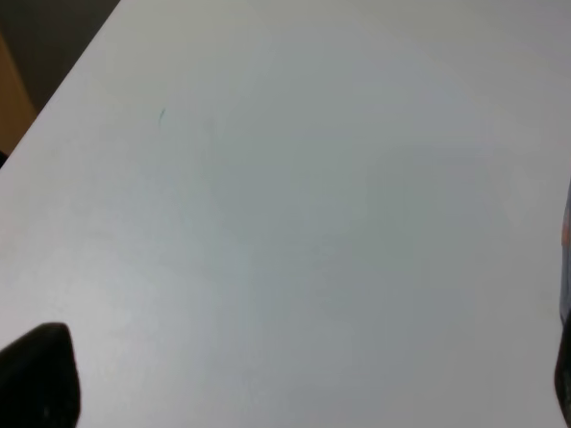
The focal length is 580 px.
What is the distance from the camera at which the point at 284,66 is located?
0.45 m

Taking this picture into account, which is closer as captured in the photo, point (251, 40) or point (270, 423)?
point (270, 423)

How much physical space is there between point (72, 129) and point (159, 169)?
2.66 inches

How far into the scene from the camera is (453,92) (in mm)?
453

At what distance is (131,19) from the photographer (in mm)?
462

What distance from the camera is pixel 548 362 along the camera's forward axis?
0.10 metres

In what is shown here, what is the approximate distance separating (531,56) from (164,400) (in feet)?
1.28

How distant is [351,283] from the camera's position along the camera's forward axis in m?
0.37

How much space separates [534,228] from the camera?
396mm

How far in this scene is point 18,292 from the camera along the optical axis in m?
0.34

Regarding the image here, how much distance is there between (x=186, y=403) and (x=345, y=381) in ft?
0.30

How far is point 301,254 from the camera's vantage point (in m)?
0.37

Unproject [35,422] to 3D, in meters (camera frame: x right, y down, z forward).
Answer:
(-0.036, 0.030, 0.086)

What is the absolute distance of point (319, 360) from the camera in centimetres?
34.0

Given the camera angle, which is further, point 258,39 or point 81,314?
point 258,39

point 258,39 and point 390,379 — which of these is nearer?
point 390,379

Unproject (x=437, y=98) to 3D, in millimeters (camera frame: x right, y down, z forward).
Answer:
(117, -89, 449)

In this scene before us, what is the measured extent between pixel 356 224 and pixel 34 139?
223 millimetres

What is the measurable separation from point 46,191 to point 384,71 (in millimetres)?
264

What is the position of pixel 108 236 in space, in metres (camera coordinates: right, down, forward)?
(-0.110, 0.014, 0.364)

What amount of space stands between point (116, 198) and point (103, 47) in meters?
0.14
